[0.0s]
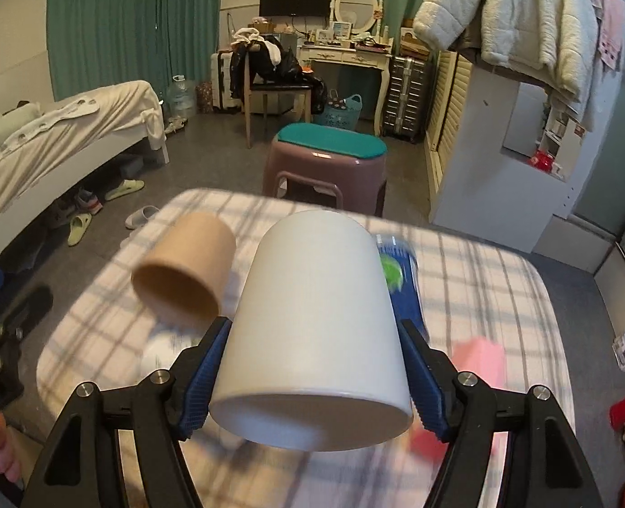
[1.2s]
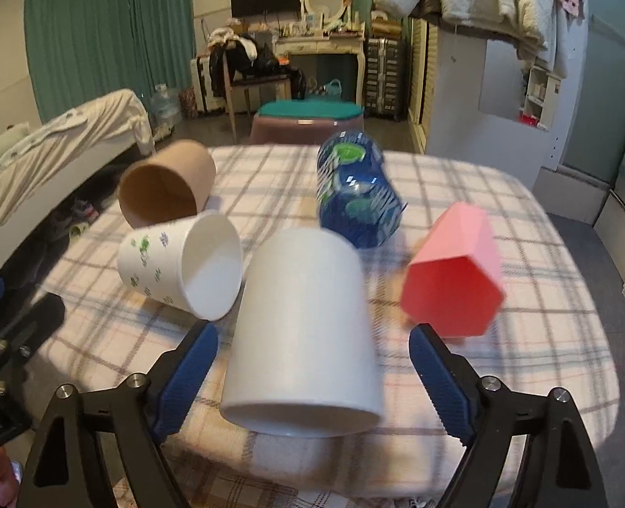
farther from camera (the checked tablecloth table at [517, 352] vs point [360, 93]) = point [360, 93]
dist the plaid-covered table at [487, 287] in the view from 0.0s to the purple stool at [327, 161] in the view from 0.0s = 0.49 m
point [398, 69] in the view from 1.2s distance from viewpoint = 1.76 m
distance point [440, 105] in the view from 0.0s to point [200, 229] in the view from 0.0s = 1.94 m
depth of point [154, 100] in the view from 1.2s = 2.18 m
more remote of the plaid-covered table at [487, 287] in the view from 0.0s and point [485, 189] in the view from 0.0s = point [485, 189] in the view from 0.0s
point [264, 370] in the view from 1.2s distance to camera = 0.08 m
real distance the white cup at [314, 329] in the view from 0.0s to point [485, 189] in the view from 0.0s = 1.25 m
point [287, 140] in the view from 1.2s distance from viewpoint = 0.71 m
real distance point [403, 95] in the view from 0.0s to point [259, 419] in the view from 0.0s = 2.27 m
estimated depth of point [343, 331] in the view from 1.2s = 0.10 m
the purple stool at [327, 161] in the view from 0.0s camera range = 0.67 m
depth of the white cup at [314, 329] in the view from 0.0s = 0.08 m
